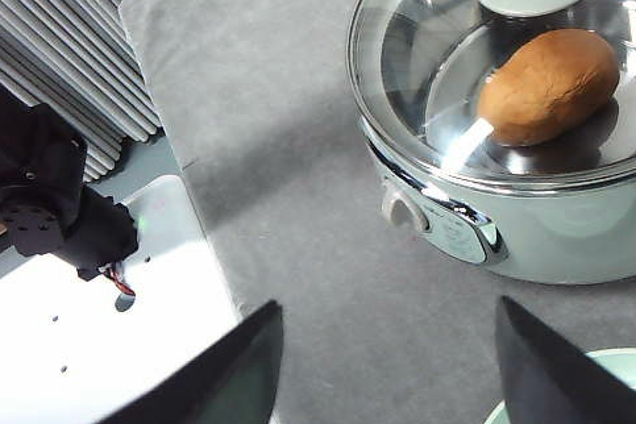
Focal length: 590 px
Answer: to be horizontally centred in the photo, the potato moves left.
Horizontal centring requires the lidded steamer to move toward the left.
